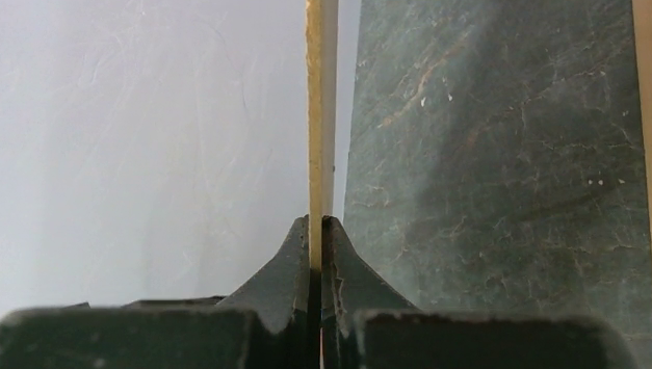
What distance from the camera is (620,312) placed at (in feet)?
0.874

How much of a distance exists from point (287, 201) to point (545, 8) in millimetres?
460

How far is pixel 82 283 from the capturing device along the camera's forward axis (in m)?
0.603

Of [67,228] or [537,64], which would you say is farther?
[67,228]

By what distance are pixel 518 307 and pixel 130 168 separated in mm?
517

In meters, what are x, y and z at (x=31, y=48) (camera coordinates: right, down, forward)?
(-0.384, -0.178, 0.575)

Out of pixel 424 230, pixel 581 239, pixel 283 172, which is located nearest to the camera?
pixel 581 239

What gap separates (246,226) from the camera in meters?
0.684

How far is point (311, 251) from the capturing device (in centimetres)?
10.9

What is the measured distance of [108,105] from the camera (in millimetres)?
611

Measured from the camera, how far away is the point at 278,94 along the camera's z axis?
0.697m

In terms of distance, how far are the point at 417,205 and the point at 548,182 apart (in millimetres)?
169

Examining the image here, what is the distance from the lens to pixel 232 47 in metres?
0.670

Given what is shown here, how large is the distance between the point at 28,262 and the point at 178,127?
26.2 cm

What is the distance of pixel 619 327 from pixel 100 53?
0.645m

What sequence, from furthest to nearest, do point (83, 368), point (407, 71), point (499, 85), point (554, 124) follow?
point (407, 71) > point (499, 85) > point (554, 124) > point (83, 368)

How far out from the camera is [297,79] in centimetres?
70.7

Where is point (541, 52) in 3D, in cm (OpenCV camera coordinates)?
(16.5, -10.1, 34.2)

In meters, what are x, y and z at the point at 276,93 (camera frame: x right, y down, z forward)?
(-0.078, -0.142, 0.696)

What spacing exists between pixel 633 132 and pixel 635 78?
1.31 inches

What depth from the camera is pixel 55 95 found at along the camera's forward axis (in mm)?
587

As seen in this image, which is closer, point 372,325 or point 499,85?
point 372,325

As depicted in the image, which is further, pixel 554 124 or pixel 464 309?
pixel 464 309
